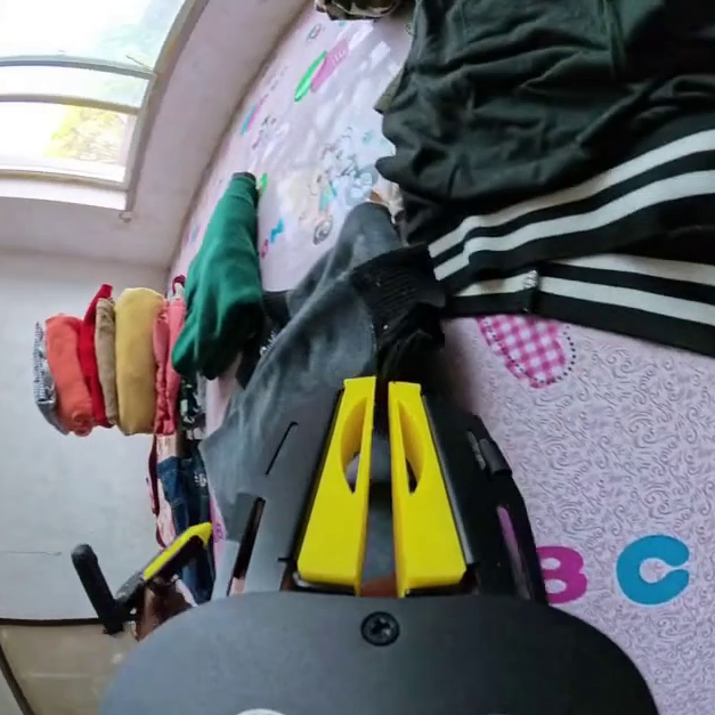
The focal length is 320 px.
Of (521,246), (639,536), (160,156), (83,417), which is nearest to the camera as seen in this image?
(639,536)

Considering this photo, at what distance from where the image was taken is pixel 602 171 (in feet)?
0.46

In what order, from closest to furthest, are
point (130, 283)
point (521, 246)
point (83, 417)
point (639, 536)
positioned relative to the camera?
1. point (639, 536)
2. point (521, 246)
3. point (83, 417)
4. point (130, 283)

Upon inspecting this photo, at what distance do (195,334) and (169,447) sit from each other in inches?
33.63

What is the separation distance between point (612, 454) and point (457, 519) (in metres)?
0.15

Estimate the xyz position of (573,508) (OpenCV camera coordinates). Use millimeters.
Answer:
(131, 90, 154)

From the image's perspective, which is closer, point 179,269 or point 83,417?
point 83,417

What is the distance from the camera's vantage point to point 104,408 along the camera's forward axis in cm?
73.1

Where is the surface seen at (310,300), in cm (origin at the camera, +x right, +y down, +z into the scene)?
(-5.3, -6.4, 35.4)

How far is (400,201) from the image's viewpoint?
0.28m

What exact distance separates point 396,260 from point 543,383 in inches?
5.70

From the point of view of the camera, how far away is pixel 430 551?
60 mm

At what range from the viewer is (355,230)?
290 millimetres

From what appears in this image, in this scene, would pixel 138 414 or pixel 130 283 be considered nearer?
pixel 138 414

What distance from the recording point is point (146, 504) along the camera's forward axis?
1710 millimetres

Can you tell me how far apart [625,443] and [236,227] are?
2.186 feet

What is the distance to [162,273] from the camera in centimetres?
246.7

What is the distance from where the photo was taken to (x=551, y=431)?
0.577 ft

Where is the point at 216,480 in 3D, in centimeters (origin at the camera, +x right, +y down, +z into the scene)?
(-26.7, 22.6, 53.8)

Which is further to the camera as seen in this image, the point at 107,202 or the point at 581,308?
the point at 107,202

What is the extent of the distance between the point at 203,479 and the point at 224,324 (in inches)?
19.36

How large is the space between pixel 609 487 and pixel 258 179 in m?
0.88

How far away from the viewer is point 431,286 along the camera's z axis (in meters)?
0.24
